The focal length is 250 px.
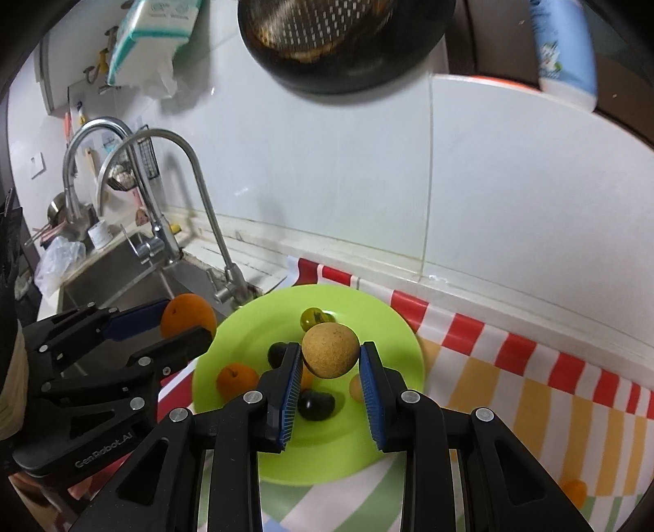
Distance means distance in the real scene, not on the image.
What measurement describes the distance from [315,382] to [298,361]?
128mm

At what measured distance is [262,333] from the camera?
0.270 metres

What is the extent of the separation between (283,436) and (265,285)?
301 millimetres

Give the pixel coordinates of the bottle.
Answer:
(565,49)

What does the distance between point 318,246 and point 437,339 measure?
0.615 feet

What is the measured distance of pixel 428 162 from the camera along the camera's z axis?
192 millimetres

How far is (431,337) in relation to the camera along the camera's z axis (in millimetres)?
250

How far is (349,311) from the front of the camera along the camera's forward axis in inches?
10.91

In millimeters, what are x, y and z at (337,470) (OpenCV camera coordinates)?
(4, 135, 144)

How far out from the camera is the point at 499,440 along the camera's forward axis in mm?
50

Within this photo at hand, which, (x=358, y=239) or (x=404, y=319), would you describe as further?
(x=358, y=239)

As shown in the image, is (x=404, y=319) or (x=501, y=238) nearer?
(x=501, y=238)

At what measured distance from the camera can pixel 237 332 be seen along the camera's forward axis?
0.867ft

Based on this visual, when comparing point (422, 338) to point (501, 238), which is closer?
point (501, 238)

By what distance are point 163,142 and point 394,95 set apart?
1.780 feet

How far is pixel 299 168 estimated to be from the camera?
0.277 metres

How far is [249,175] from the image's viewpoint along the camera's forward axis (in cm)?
33.4

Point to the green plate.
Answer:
(368, 441)

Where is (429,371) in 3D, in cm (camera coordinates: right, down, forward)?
(9.5, 8.7, 22.0)
